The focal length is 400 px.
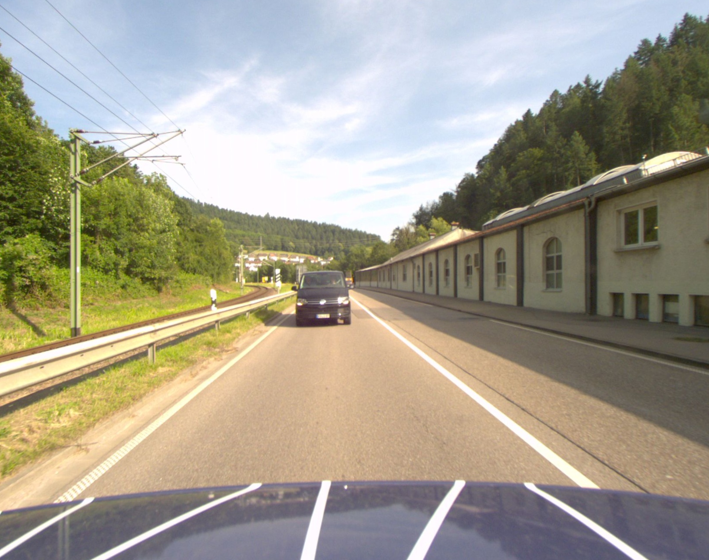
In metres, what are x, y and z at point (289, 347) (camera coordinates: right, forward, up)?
(-1.69, 9.89, -1.73)

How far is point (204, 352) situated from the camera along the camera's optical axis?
915cm

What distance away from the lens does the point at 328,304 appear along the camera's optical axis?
13.6 meters

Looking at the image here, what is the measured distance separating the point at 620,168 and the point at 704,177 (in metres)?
14.6

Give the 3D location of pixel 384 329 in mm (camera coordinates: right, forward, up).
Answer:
(919, 13221, -1641)

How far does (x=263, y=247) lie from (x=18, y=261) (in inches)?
1802

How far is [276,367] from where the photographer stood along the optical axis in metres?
7.70

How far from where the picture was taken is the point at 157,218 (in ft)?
116

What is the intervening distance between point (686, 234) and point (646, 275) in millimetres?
1675

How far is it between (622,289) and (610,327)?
75.8 inches

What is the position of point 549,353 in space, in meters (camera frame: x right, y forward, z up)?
(4.10, 8.72, -1.56)

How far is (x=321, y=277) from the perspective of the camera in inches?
559

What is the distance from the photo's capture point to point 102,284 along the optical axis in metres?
26.1

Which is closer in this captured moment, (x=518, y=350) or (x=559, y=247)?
(x=518, y=350)

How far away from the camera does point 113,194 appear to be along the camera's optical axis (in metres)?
29.3

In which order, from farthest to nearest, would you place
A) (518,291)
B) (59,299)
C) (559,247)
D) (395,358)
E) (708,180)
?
1. (59,299)
2. (518,291)
3. (559,247)
4. (708,180)
5. (395,358)

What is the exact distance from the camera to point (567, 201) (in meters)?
25.8

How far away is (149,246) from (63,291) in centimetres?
1100

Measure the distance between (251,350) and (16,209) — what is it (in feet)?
93.3

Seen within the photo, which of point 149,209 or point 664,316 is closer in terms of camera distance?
point 664,316

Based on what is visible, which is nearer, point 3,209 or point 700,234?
point 700,234

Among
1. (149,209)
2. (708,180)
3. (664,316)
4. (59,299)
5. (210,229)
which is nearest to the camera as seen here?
(708,180)

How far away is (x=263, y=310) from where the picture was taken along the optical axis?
18519 millimetres
